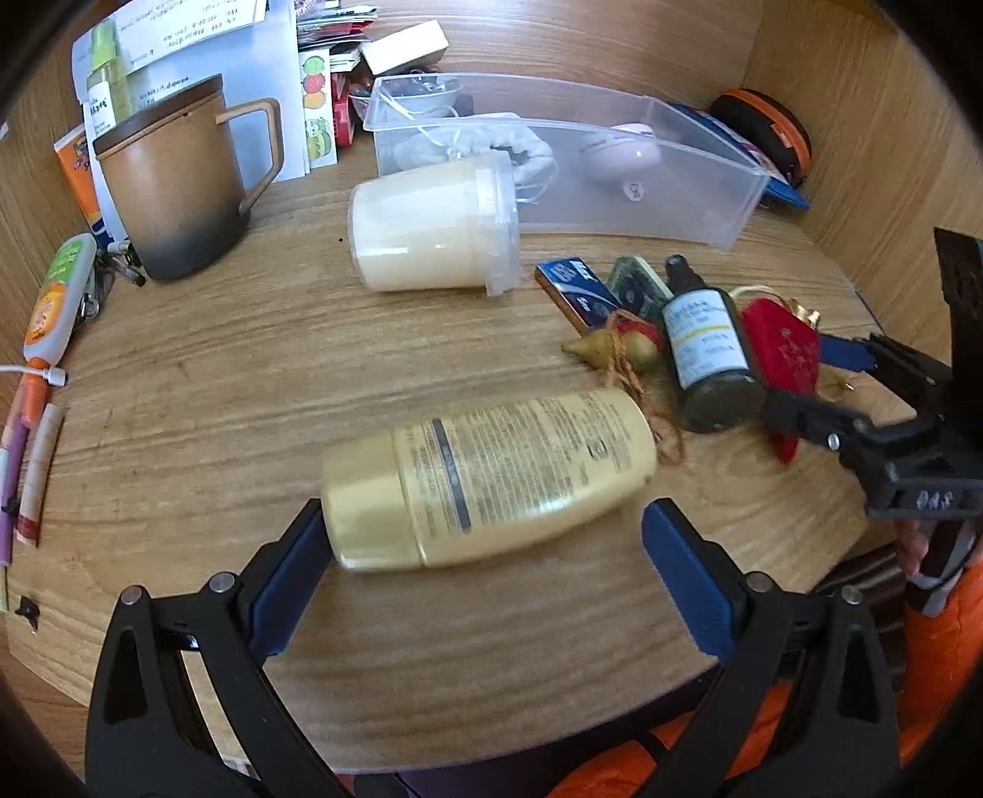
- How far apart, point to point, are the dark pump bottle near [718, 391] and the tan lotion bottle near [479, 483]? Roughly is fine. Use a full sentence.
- The actual distance between the dark pump bottle near [718, 391] and the tan lotion bottle near [479, 483] is close to 4 inches.
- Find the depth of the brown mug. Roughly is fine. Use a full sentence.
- Along the camera's viewing axis, the brown mug is 6 inches out.
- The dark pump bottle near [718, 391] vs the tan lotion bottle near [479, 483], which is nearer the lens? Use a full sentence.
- Comparing how far the dark pump bottle near [718, 391] and the tan lotion bottle near [479, 483] are from the camera, the nearer is the tan lotion bottle.
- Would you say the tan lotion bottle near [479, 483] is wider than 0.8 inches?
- yep
